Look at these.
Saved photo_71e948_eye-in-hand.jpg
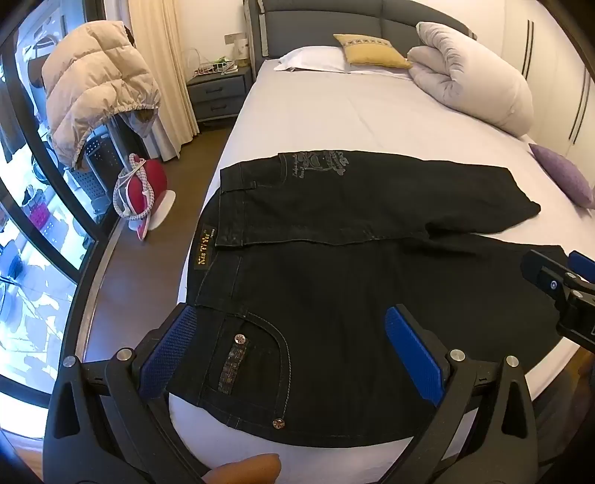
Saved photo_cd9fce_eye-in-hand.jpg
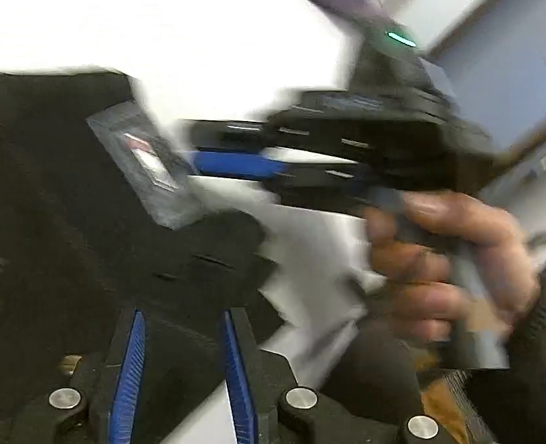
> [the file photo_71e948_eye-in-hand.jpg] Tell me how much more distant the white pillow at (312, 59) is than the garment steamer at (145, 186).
0.170 m
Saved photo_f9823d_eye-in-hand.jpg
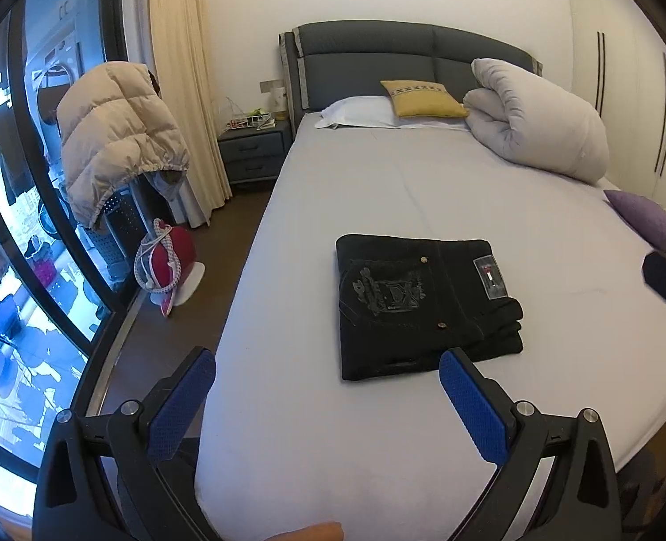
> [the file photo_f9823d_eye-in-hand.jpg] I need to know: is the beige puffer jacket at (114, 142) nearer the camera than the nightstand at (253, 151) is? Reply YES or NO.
YES
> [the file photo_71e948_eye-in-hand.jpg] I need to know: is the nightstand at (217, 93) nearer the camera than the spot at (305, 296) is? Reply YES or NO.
NO
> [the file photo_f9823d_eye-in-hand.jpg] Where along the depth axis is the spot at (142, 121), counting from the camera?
0.722 m
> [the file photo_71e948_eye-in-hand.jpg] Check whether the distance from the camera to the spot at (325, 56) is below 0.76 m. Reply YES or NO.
NO
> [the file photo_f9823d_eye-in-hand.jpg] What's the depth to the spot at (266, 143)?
1.694 m
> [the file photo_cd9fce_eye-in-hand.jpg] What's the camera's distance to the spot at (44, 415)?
0.067 m
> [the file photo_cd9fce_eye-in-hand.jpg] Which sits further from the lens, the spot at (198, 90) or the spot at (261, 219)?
the spot at (198, 90)
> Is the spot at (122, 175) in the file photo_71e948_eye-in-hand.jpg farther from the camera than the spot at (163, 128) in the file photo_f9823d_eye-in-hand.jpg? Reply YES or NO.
YES
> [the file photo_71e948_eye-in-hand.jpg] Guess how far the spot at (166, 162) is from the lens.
1.721 m
